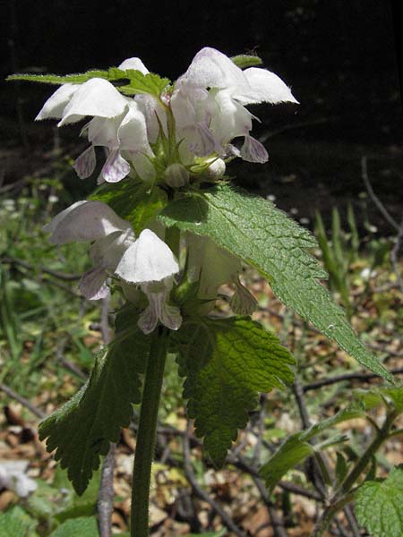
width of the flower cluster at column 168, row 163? About 74 mm.
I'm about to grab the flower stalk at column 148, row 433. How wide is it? About 5 mm.
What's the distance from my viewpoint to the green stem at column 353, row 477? About 315 mm.
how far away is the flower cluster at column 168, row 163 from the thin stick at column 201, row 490 About 218 mm.
